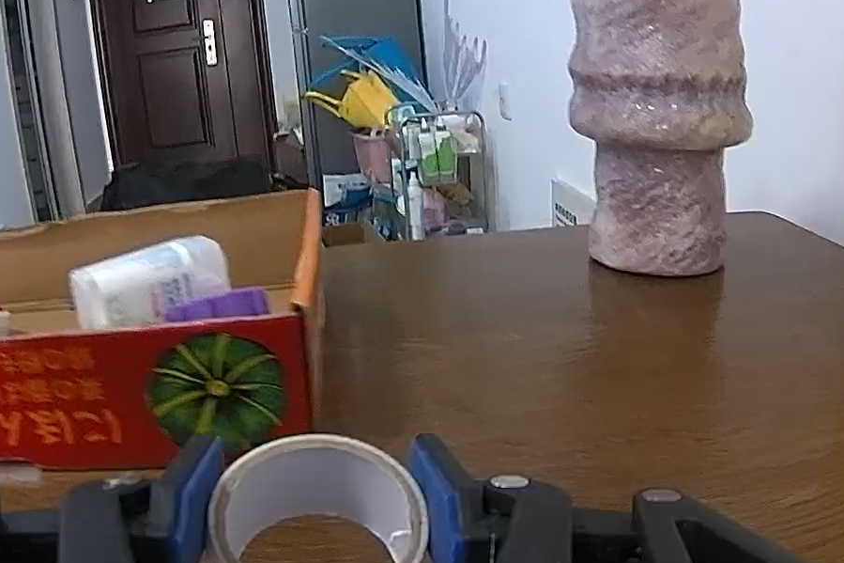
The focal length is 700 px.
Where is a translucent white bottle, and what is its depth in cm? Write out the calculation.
Position in the image: (129, 290)
Edges: (75, 308), (226, 262)
Size in pixels = sqrt((226 - 75)^2 + (308 - 262)^2) = 158 px
Real size: about 8.9 cm
Distance from the camera = focal length * real size / size in pixels = 700 * 8.9 / 158 = 39.4 cm
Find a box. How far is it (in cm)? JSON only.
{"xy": [61, 397], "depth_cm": 28.7}
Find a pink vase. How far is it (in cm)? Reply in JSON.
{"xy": [655, 62], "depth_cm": 39.5}
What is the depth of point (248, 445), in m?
0.295
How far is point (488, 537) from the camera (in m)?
0.095
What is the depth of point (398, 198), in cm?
219.2
